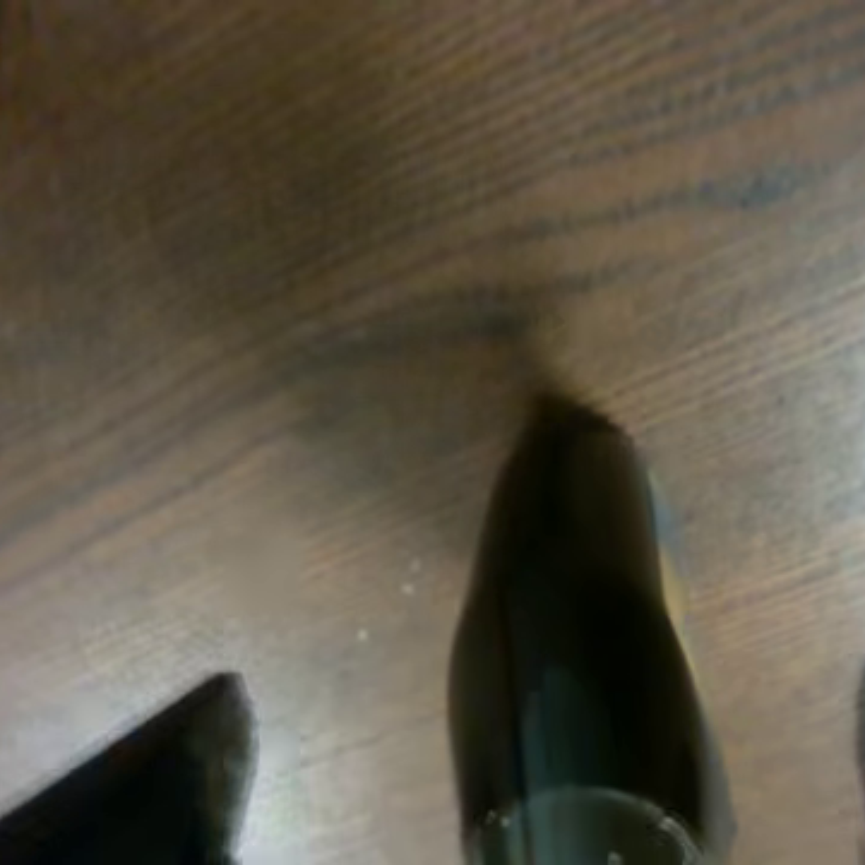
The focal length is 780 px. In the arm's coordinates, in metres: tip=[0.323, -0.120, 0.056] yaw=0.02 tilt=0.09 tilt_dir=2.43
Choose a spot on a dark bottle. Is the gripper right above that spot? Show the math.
Dark bottle: pixel (592, 784)
Spot straight below the gripper: (522, 715)
Offset right in the picture ≈ 0.008 m
Offset up in the picture ≈ 0.005 m (measured parallel to the ground, though from here the point appears below the landing spot)
Picture right, in the arm's axes = (cos(yaw), sin(yaw)) = (cos(0.02), sin(0.02)) = (1.000, 0.020)
Picture up, in the arm's axes = (-sin(yaw), cos(yaw)) = (-0.020, 1.000)
Move = offset right × picture right + offset up × picture up = 0.008 × (1.000, 0.020) + 0.005 × (-0.020, 1.000) = (0.008, 0.005) m
New position = tip + move = (0.323, -0.120) + (0.008, 0.005) = (0.331, -0.115) m
Length of the move = √(0.008² + 0.005²) = 0.009 m
Lined up (within 0.02 m)? 0.009 < 0.02, so yes
